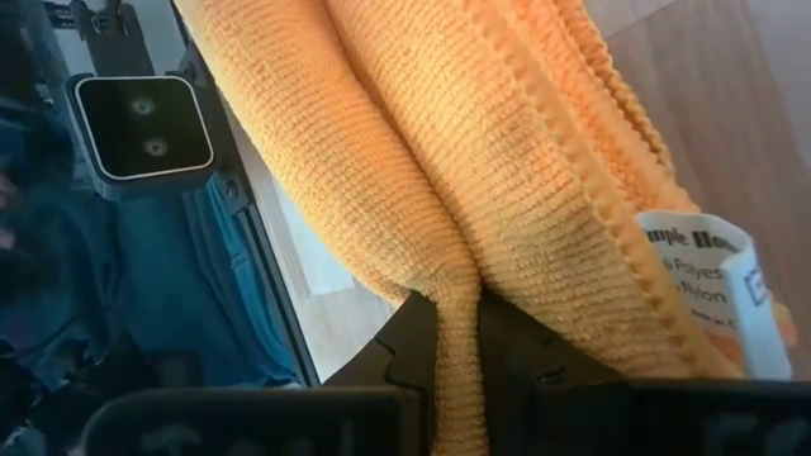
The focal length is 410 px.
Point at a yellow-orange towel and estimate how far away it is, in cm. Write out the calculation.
Position in the image: (456, 318)
Edges: (339, 258), (630, 90)
Size in the image = √((630 - 339)² + (258 - 90)²) = 336 px
Real size ≈ 7.0 cm
Distance = focal length × real size / size in the image = 410 × 7.0 / 336 = 8.5 cm
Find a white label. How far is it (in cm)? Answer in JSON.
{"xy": [710, 279], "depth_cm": 6.2}
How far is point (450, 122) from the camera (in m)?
0.082
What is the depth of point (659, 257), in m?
0.067
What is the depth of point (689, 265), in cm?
6.4
